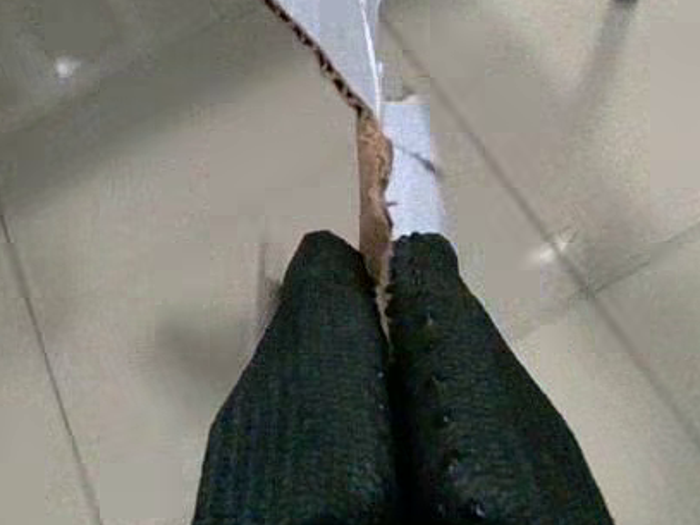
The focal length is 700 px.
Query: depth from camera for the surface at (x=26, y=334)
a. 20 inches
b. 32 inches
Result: b.
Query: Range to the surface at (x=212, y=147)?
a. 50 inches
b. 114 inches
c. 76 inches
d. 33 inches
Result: d.
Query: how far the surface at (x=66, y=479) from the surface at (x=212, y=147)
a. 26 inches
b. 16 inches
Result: b.
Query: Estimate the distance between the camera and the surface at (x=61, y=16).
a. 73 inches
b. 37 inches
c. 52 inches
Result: b.
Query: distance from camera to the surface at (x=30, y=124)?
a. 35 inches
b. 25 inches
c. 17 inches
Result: a.
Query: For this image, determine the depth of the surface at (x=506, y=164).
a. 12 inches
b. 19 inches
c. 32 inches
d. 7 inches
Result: c.
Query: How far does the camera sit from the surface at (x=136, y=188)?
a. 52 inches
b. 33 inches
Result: b.
